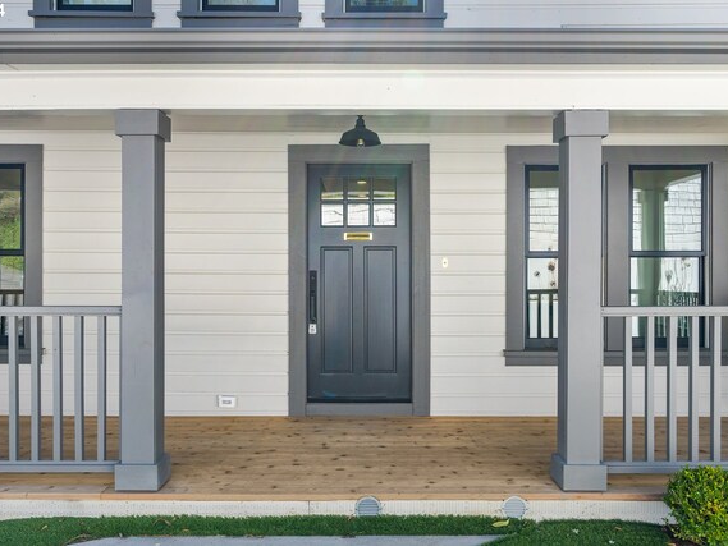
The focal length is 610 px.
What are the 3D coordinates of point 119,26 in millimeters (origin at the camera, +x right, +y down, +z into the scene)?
(-1571, -1587, 3897)

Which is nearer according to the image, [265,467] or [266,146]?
[265,467]

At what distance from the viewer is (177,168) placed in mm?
5026

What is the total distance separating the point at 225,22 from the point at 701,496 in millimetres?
3848

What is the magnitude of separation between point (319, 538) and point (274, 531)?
0.80 feet

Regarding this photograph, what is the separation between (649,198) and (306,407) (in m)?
3.36

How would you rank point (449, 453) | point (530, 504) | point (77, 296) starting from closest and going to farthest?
point (530, 504)
point (449, 453)
point (77, 296)

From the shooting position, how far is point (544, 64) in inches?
137

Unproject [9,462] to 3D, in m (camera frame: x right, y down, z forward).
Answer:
(-2.06, 1.10, 3.52)

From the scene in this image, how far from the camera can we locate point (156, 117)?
3.46 m

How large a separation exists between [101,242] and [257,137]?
5.14 feet

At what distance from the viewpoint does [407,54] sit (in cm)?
344

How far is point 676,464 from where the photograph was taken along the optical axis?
3.54 metres

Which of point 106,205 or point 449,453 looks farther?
point 106,205

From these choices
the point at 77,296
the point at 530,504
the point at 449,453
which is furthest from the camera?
the point at 77,296

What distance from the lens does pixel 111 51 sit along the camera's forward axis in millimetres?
3379

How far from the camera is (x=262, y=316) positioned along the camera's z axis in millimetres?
5051

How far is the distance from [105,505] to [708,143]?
5.16 metres

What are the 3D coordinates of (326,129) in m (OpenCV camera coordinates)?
(-0.30, -1.15, 4.87)

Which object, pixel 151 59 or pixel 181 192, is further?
pixel 181 192

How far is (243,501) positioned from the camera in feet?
11.0

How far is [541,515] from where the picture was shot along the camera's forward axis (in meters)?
3.40

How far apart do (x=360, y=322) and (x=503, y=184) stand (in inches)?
65.3
